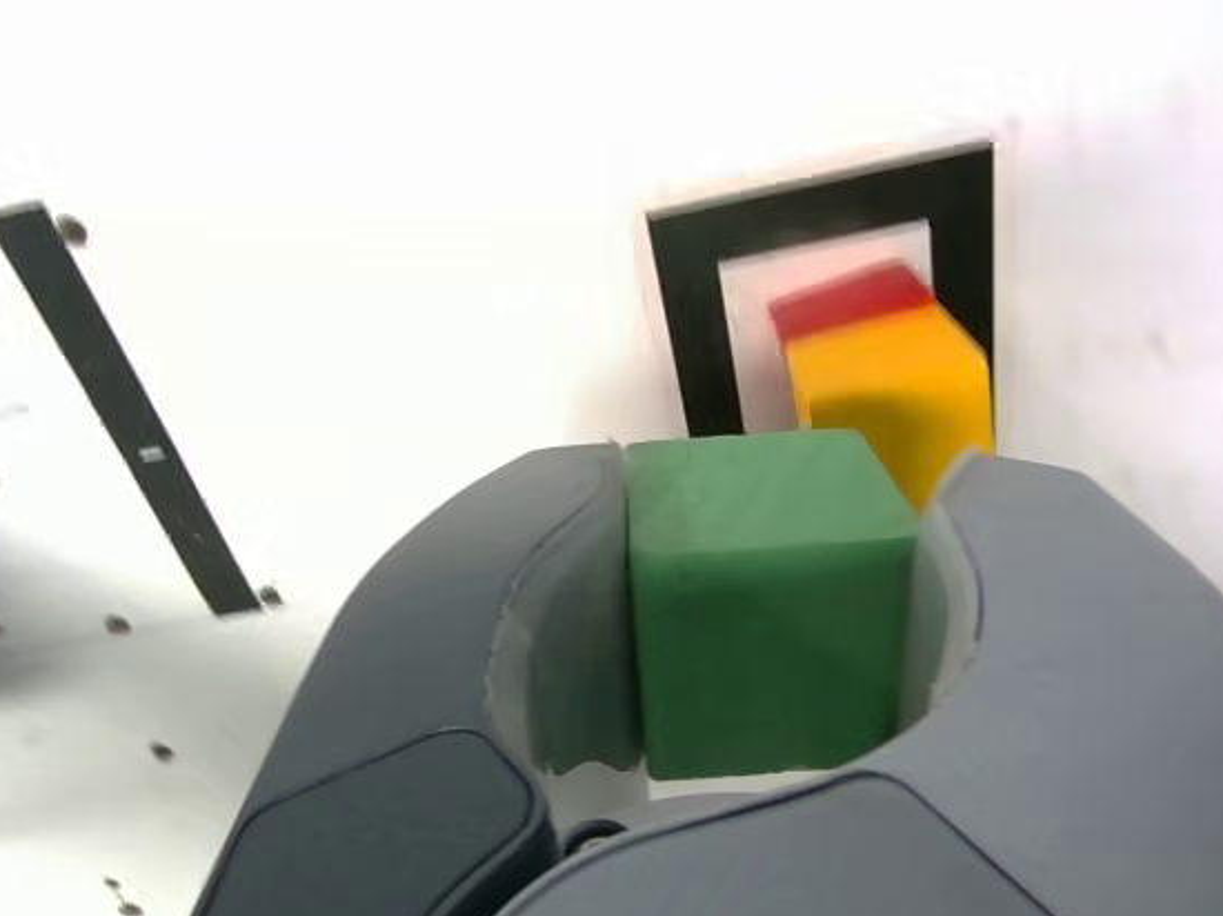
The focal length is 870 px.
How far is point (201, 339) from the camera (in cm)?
26.9
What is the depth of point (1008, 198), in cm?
24.2
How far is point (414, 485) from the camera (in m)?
0.294
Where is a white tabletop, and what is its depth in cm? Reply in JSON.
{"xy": [414, 290], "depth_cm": 26.0}
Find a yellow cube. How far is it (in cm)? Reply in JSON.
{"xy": [899, 385], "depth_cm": 18.4}
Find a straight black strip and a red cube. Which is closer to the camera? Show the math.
Straight black strip: at (118, 403), depth ~ 28.1 cm
Red cube: at (843, 299), depth ~ 24.3 cm
Depths: 24.3 < 28.1
Closer to the camera: red cube
